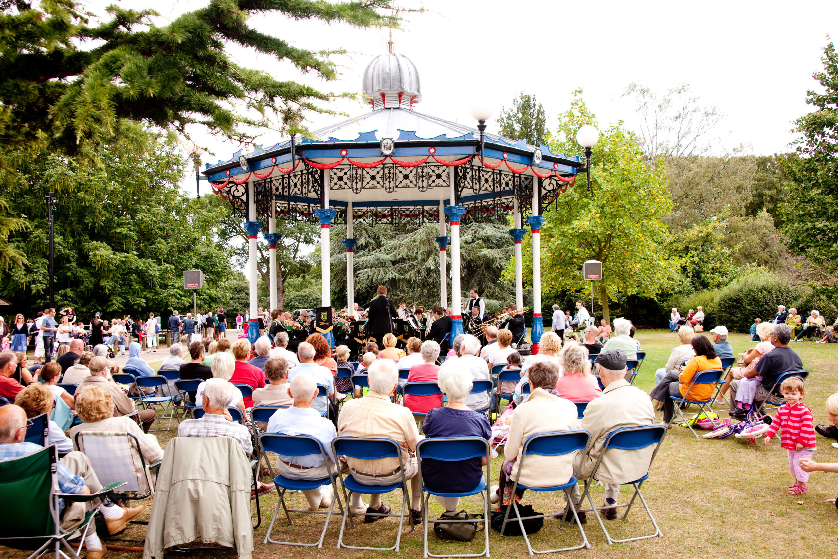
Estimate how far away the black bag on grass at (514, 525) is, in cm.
412.1
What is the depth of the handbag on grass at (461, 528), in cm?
396.9
